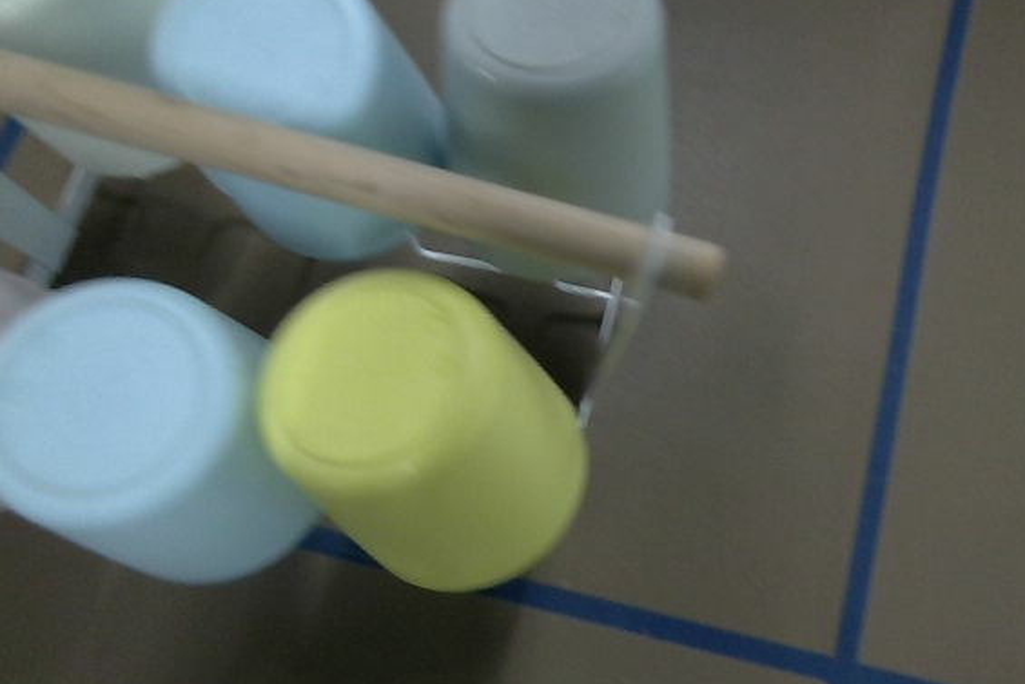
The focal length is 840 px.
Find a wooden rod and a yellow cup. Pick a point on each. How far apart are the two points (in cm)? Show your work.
Wooden rod: pixel (360, 176), depth ≈ 18.3 cm
Yellow cup: pixel (405, 410), depth ≈ 18.5 cm
Difference in the image plane ≈ 5.2 cm
Depth difference = 18.5 − 18.3 = 0.2 cm
Distance = √(difference in the image plane² + depth difference²) = √(5.2² + 0.2²) = 5.2 cm
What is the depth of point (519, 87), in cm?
21.2
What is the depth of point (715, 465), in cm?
35.2
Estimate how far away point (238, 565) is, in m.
0.213
